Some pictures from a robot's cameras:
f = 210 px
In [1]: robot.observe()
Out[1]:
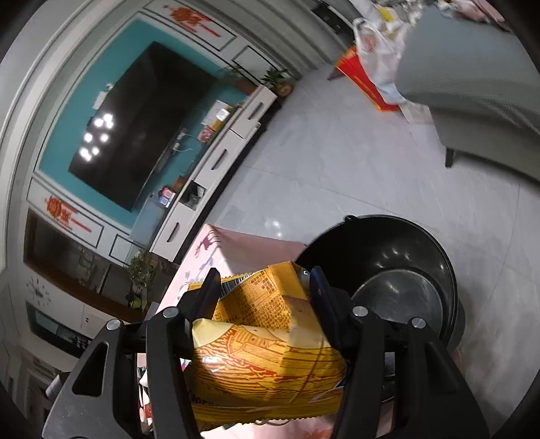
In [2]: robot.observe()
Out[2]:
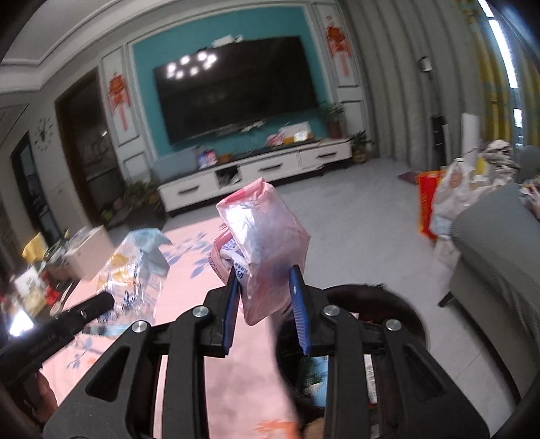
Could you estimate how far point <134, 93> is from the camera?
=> 1.7 m
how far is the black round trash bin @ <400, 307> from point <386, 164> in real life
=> 2.3 m
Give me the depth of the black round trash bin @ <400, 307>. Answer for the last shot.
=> 0.3 m
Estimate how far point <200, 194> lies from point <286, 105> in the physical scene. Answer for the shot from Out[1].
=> 1.3 m
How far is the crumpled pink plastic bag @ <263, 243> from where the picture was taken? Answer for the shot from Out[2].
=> 0.1 m
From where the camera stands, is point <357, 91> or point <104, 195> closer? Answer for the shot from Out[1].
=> point <357, 91>
